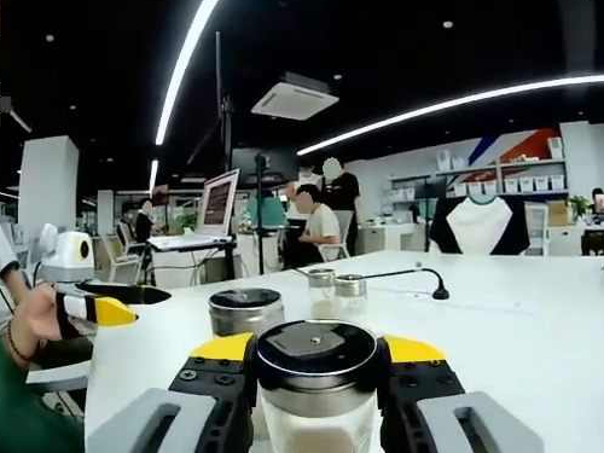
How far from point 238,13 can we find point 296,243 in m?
2.276

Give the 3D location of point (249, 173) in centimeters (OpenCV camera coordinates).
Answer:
(-46.5, -46.5, 218.5)

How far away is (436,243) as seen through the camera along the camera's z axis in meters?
1.036

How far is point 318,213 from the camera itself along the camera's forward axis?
8.034ft

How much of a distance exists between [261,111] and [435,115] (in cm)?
308.2

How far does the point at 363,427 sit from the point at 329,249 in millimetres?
2312

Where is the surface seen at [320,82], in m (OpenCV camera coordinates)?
(0.215, -1.816, 2.860)

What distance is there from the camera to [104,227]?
3993 millimetres

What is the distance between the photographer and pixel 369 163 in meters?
5.734

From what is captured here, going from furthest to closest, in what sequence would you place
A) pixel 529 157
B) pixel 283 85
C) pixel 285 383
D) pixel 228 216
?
pixel 529 157 → pixel 283 85 → pixel 228 216 → pixel 285 383

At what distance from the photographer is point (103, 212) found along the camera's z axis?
4.002 meters

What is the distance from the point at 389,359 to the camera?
0.082 m

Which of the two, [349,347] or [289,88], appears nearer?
[349,347]

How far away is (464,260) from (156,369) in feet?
3.167

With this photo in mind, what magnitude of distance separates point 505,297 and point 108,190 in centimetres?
589.4

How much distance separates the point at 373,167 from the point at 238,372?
599.4 cm

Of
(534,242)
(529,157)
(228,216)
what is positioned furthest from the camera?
(529,157)

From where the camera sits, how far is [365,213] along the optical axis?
561.6 centimetres

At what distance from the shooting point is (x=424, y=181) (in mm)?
3670

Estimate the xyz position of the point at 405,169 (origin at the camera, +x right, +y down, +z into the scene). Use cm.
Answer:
(222.0, -123.0, 510.8)

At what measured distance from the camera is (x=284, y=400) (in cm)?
8.1

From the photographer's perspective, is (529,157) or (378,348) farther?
(529,157)

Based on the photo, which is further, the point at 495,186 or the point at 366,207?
the point at 366,207
